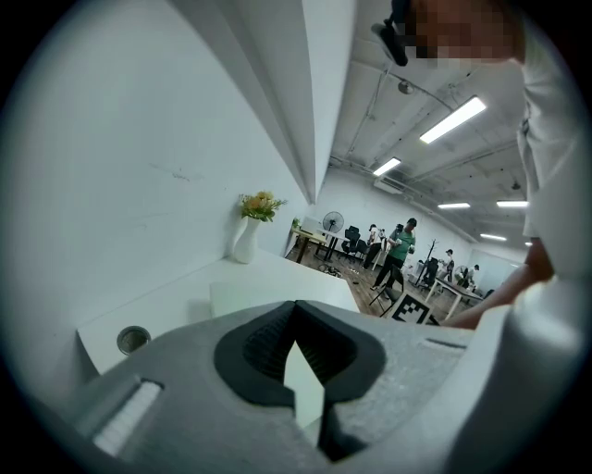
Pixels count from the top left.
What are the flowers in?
A white vase
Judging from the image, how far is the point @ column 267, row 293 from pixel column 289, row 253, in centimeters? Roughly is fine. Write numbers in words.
two hundred seventy-seven centimetres
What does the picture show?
A fisheye view over a dark-jawed gripper shows a white table with a vase of flowers against a wall, someone close by on the right, and people among desks and chairs in a large room behind.
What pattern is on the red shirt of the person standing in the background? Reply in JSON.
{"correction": "The shirt of the person standing in the background is green, not red", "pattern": null}
